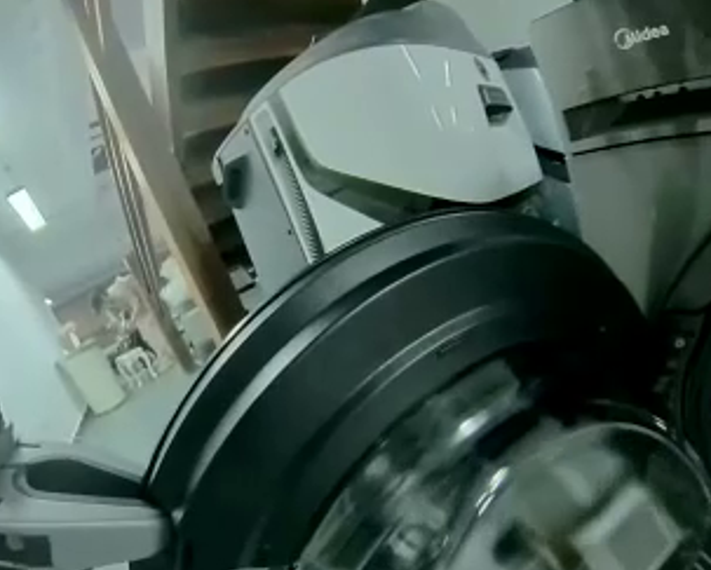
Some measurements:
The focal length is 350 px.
<question>Identify the one closer to the camera: the spot at pixel 231,306 or the spot at pixel 151,322.</question>
<answer>spot at pixel 231,306</answer>
<question>From where the camera stands, is the spot at pixel 160,336 or the spot at pixel 193,193 closer?</question>
<answer>spot at pixel 193,193</answer>
<question>Which one is closer to the lens, the spot at pixel 123,406 or the spot at pixel 188,310, in this image?</question>
<answer>spot at pixel 188,310</answer>
<question>how far the spot at pixel 95,252 from the spot at pixel 123,406
Answer in m. Digits only.</question>
<answer>1.78</answer>
<question>Checking: how far is the spot at pixel 95,252 from my camera right now, in m? Digits only.</question>
<answer>3.37</answer>
<question>So how far is the spot at pixel 193,193 from the spot at pixel 231,306, in m? Digits only.</question>
<answer>0.62</answer>
<question>What is the Euclidean distance between the spot at pixel 151,322 and the spot at pixel 160,336, in m? Digits only.</question>
<answer>0.18</answer>
